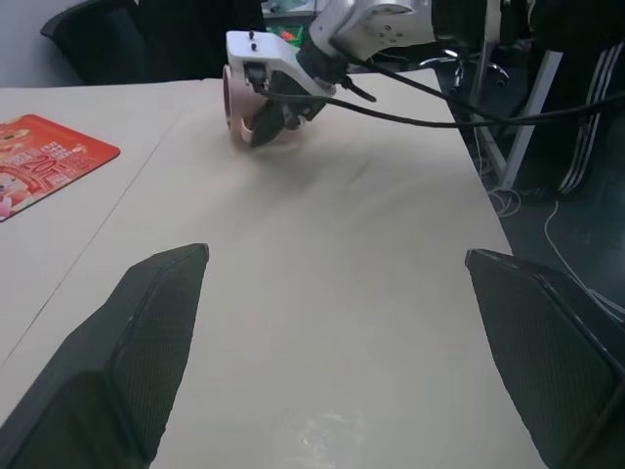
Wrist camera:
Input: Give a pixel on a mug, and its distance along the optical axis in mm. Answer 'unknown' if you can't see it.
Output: <236, 105>, 413 mm
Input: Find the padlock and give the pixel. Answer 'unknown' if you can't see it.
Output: unknown
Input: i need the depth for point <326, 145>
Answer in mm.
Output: It's roughly 472 mm from the lens.
